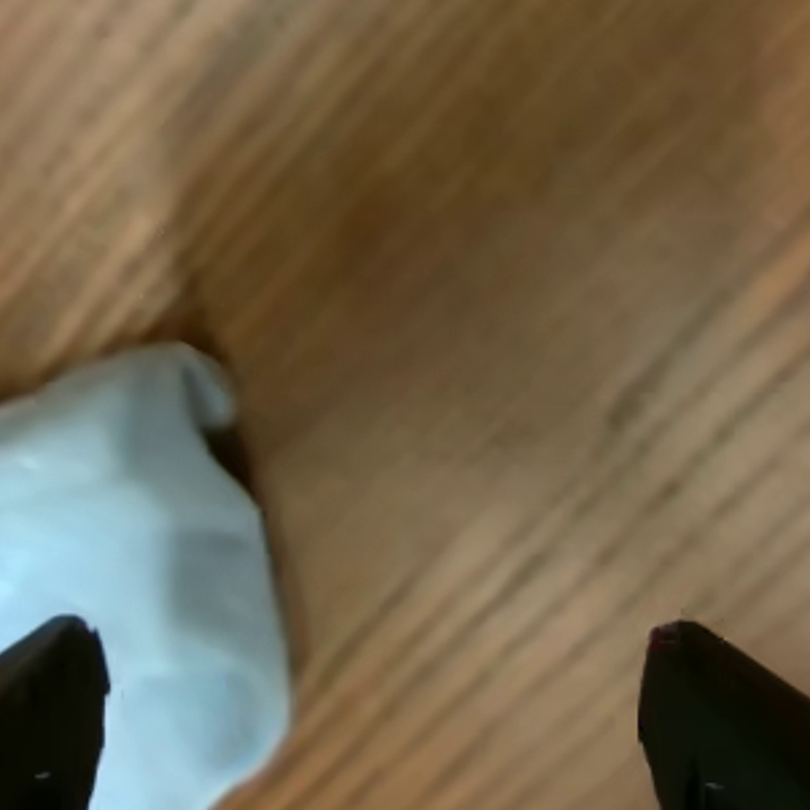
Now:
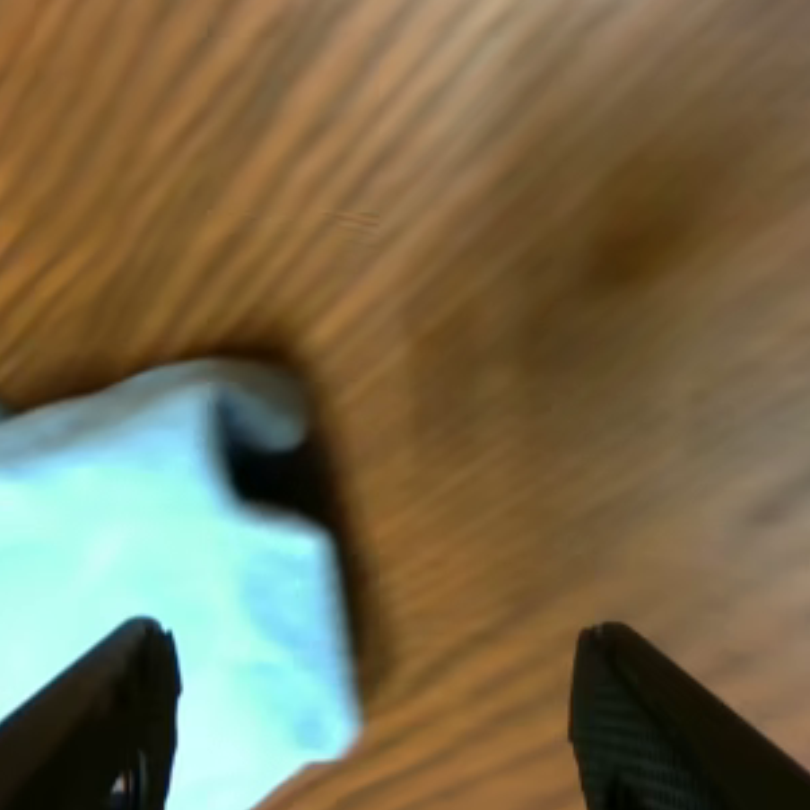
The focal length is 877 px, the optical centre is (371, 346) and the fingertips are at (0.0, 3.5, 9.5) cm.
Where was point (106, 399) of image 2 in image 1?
[39, 396]
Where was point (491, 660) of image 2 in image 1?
[398, 627]
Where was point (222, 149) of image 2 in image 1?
[156, 146]
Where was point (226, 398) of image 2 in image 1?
[187, 367]
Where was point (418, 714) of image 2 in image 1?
[331, 708]
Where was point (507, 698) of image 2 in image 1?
[410, 665]
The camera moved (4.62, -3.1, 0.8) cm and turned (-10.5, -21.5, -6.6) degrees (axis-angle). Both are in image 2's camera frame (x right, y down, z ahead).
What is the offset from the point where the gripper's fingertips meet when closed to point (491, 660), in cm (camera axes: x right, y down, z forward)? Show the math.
Same point in image 1: (398, 627)
Lens distortion: small
Corrected for the turn = (398, 627) rotated by (10.5, 21.5, 6.6) degrees = (713, 492)
Parallax in x = 713 - 491 = 222 px
Pixels from centre = 713 - 371 = 342 px
Depth = (focal length * move right - pixels from centre * move ahead) / parallax = (877 * 4.62 - 342 * 0.8) / 222 = (4051.74 - 273.6) / 222 = 3778.14 / 222 = 17.0 cm
Right of the camera = (x - centre x) * depth / focal length = (491 - 371) * 17.0 / 877 = 2.3 cm
Down from the camera = (y - centre y) * depth / focal length = (660 - 346) * 17.0 / 877 = 6.1 cm
Offset = (right, down, depth) - fingertips = (2.3, 6.1, 17.0) - (0.0, 3.5, 9.5) = (2.3, 2.6, 7.5) cm
Would the fingertips close on that exact spot? no
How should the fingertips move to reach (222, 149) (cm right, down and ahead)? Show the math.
Same point in image 1: (156, 146)
Lens distortion: small
Corrected for the turn = (156, 146) rotated by (10.5, 21.5, 6.6) degrees = (523, -35)
Parallax in x = 523 - 222 = 301 px
Pixels from centre = 523 - 371 = 152 px
Depth = (focal length * move right - pixels from centre * move ahead) / parallax = (877 * 4.62 - 152 * 0.8) / 301 = (4051.74 - 121.6) / 301 = 3930.14 / 301 = 13.1 cm
Right of the camera = (x - centre x) * depth / focal length = (222 - 371) * 13.1 / 877 = -2.2 cm
Down from the camera = (y - centre y) * depth / focal length = (149 - 346) * 13.1 / 877 = -2.9 cm
Offset = (right, down, depth) - fingertips = (-2.2, -2.9, 13.1) - (0.0, 3.5, 9.5) = (-2.2, -6.4, 3.6) cm
Would the fingertips close on that exact spot? no
